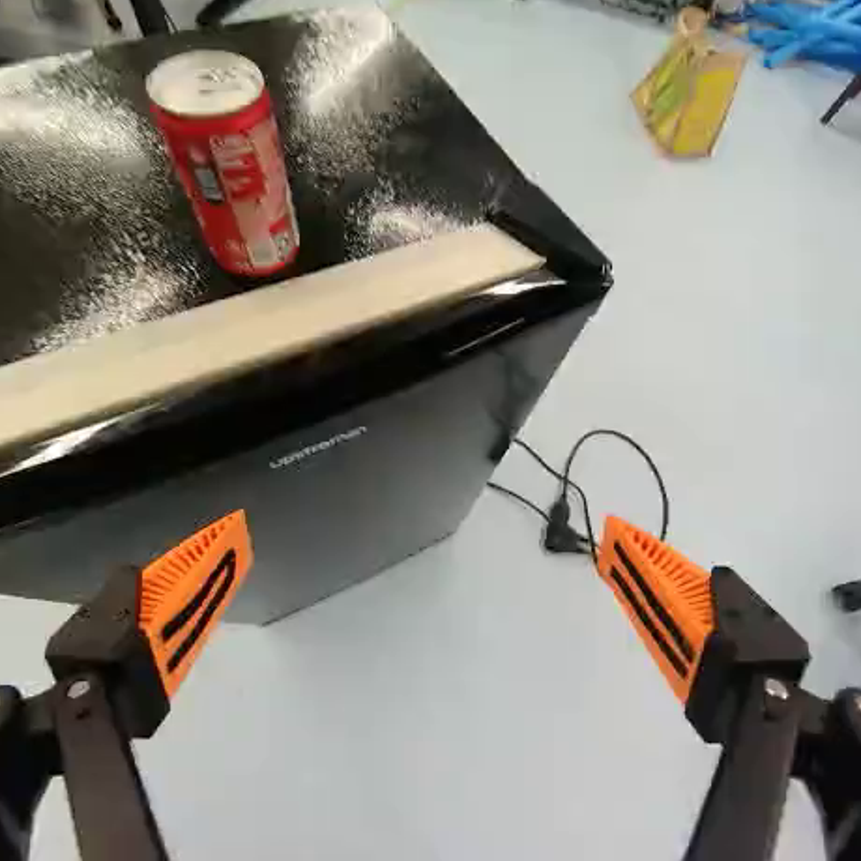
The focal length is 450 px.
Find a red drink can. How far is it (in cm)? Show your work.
Pixel: (238, 176)
Edge pixels: (180, 182), (282, 143)
Size in pixels = sqrt((282 - 180)**2 + (182 - 143)**2) = 109 px
Actual size ~ 5.8 cm
Distance = focal length * actual size / size in pixels = 450 * 5.8 / 109 = 23.9 cm
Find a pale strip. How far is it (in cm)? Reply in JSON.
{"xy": [201, 356], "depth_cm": 27.1}
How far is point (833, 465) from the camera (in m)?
1.213
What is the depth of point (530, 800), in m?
0.843
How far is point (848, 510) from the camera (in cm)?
115.9
